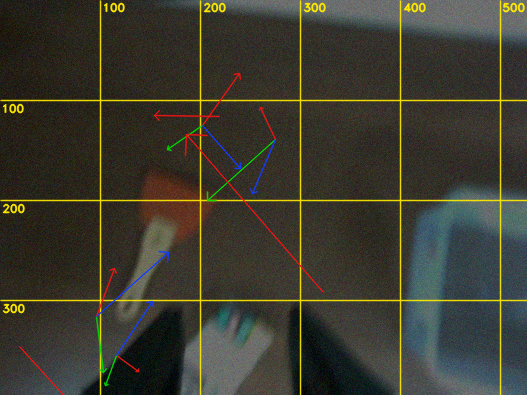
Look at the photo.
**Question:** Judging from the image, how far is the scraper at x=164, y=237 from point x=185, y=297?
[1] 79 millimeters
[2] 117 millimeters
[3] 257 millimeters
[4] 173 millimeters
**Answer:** 1

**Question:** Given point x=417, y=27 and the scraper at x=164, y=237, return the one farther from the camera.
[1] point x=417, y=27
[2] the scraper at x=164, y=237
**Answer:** 1

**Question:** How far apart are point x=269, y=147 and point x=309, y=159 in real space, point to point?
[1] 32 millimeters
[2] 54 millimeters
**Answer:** 2

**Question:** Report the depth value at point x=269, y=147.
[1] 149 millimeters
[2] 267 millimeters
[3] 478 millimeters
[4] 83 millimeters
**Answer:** 3

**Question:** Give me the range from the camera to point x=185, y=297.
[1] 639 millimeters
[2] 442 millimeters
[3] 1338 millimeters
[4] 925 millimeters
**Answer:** 2

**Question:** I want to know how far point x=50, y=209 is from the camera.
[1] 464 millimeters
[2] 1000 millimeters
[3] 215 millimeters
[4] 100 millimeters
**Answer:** 1

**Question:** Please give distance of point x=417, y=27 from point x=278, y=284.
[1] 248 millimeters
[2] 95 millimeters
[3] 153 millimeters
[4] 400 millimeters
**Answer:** 4

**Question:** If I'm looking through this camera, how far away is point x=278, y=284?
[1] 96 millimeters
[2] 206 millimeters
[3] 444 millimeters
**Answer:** 3

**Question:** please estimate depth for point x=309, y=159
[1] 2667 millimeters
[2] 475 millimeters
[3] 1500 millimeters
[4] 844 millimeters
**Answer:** 2

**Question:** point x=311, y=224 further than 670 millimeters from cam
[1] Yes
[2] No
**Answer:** 2

